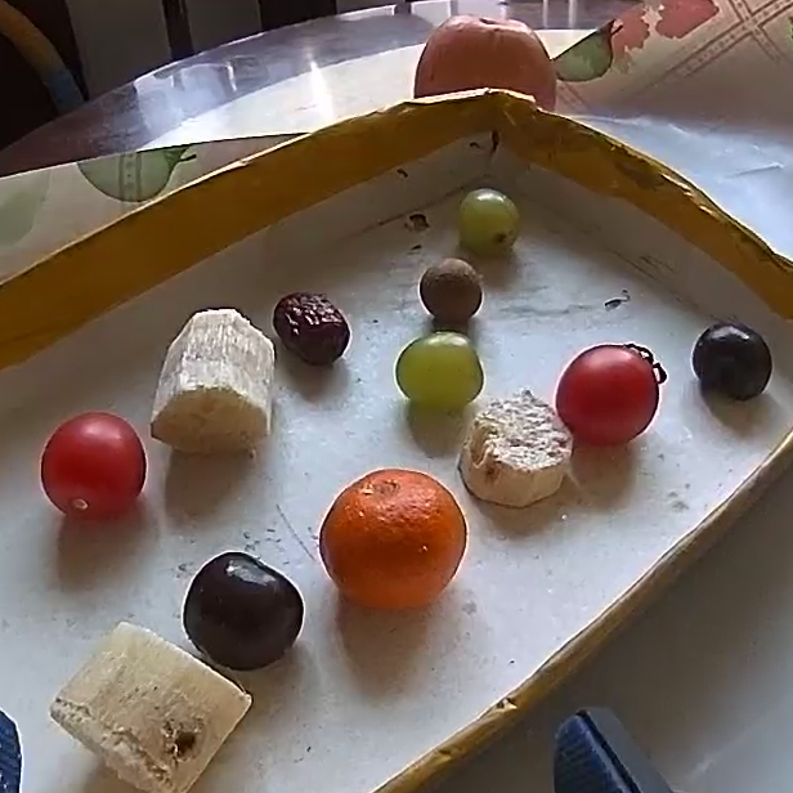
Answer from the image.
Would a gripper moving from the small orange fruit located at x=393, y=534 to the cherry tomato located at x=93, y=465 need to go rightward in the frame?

no

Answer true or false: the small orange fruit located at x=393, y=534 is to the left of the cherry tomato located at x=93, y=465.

false

